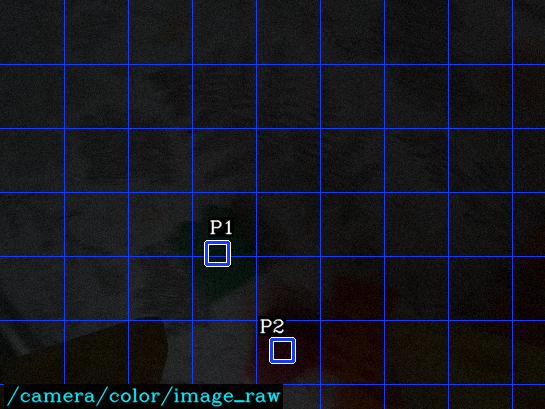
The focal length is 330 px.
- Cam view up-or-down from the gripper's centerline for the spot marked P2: down
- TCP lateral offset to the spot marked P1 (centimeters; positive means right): -2.9
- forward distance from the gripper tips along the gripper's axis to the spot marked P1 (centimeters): 6.7
